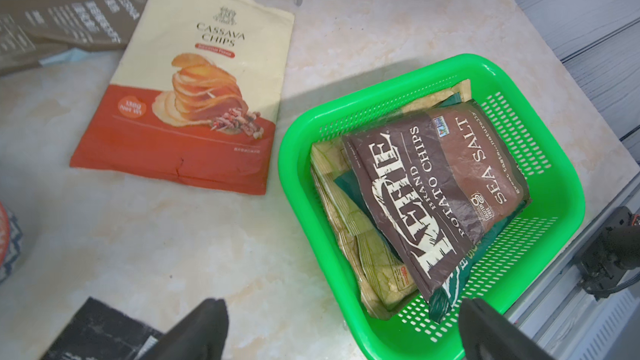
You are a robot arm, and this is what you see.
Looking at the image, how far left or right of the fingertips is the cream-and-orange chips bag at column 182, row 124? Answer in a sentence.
To be in line with the cream-and-orange chips bag at column 182, row 124, the fingertips should slide 18.0cm left.
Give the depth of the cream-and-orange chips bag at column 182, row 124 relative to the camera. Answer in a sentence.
From the lens, the cream-and-orange chips bag at column 182, row 124 is about 29.8cm away.
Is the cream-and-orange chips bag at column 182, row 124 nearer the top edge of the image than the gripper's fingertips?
Yes.
